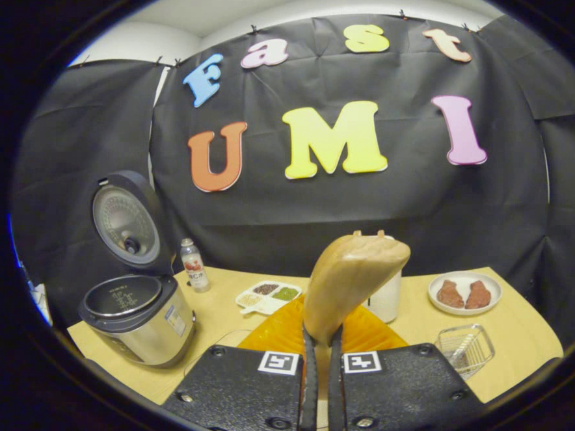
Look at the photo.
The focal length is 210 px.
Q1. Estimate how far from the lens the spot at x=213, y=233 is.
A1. 859 mm

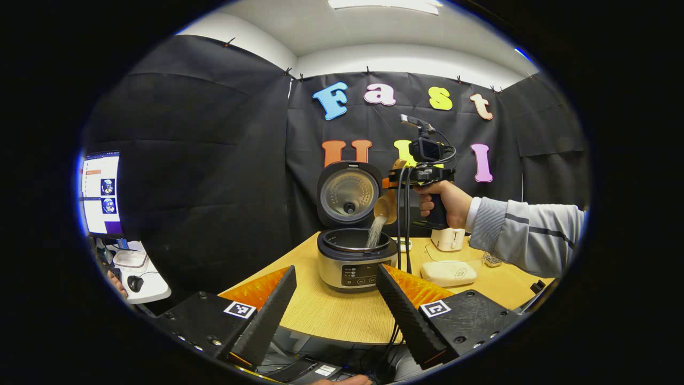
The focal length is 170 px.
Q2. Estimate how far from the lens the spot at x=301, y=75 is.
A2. 1065 mm

